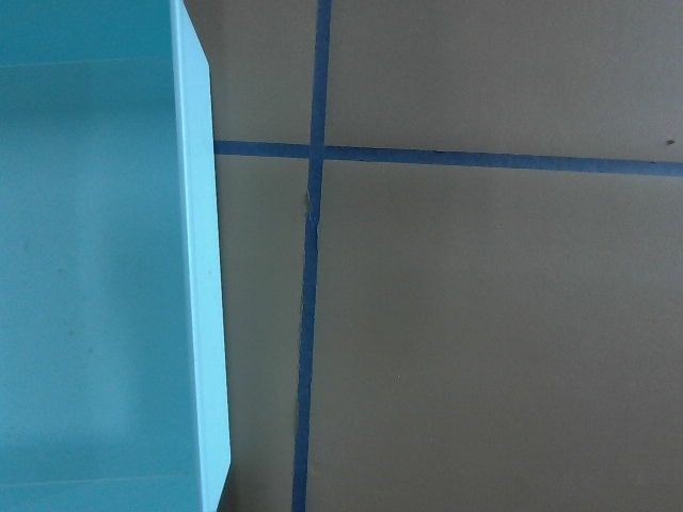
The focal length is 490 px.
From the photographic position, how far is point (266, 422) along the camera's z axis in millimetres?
361

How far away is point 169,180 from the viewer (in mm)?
359

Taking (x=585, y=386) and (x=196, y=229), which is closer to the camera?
(x=196, y=229)

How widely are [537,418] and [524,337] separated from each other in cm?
6.1

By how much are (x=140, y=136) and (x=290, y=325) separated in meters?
0.177

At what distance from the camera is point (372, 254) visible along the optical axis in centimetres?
36.4

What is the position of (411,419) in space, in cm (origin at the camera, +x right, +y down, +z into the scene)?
(5.0, 12.2, 36.3)

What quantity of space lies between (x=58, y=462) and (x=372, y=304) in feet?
0.836

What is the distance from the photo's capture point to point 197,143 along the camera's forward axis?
0.296 metres

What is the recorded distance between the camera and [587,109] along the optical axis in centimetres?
36.7

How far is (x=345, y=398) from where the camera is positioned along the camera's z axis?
1.188 ft

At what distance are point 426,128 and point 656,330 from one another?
228mm

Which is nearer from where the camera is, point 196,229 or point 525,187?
point 196,229

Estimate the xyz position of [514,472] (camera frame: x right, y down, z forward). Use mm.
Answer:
(127, 161, 364)

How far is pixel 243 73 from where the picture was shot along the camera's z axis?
0.363m

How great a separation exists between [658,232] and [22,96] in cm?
47.9

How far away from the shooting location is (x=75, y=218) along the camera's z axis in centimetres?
35.8

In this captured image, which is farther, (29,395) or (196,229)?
(29,395)

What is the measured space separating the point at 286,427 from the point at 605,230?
0.277 m

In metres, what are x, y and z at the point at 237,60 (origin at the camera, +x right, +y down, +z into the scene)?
(-0.078, -0.143, 0.363)

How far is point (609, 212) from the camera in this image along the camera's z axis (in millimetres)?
367
